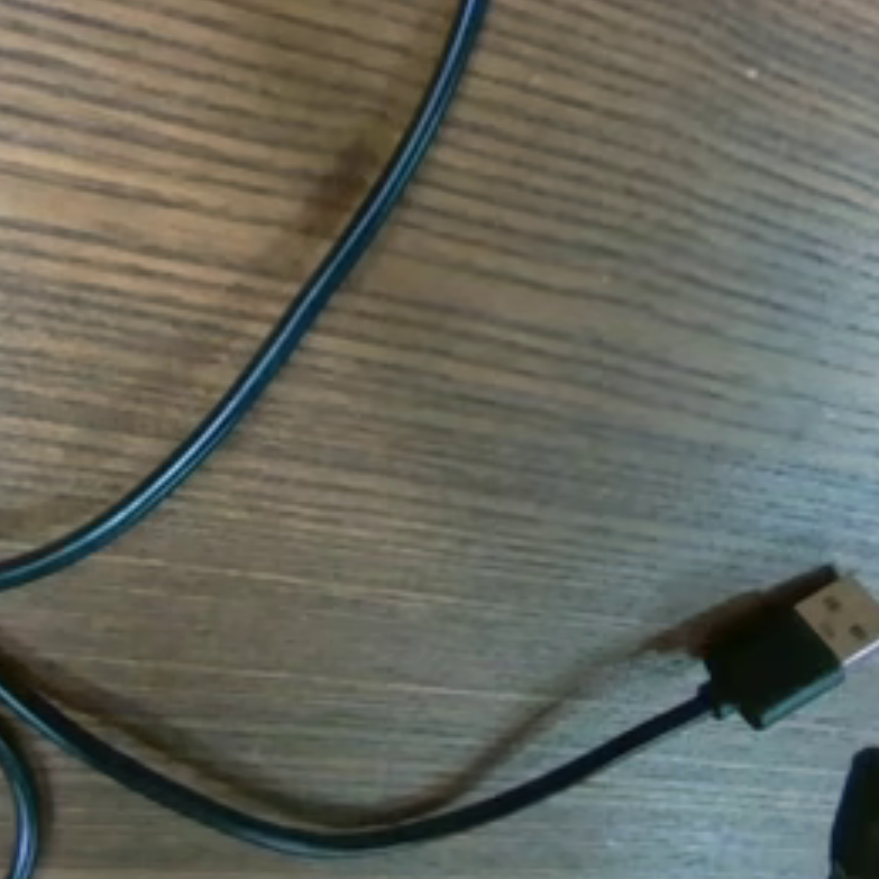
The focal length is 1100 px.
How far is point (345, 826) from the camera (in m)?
0.16
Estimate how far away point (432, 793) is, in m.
0.17
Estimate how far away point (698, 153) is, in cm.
14.6
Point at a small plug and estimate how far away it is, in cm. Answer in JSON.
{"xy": [779, 658], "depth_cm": 16.9}
